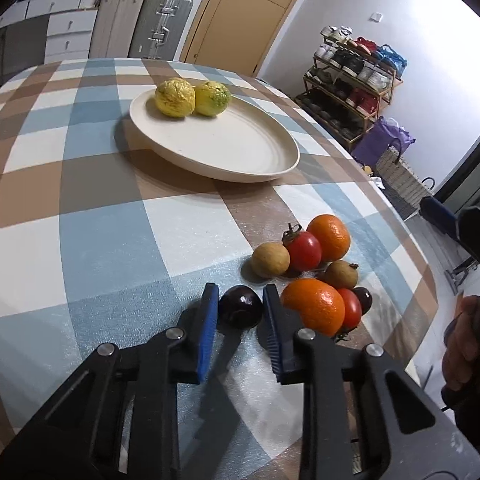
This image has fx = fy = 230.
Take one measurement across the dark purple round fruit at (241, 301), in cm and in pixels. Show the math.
Physical span ≈ 2.5 cm
Edges: (236, 328), (245, 285)
Span in the image = √((245 - 236)² + (328 - 285)²) = 44 px
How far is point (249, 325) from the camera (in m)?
0.120
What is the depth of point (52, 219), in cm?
11.7
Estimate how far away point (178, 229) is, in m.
0.156
